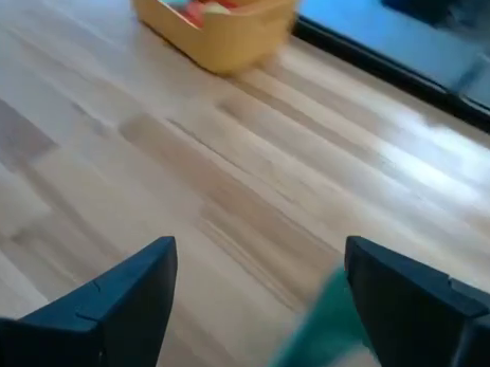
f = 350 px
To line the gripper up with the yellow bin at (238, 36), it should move 0.5 centimetres left and 8.1 centimetres up.
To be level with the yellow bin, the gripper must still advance 28.3 centimetres.
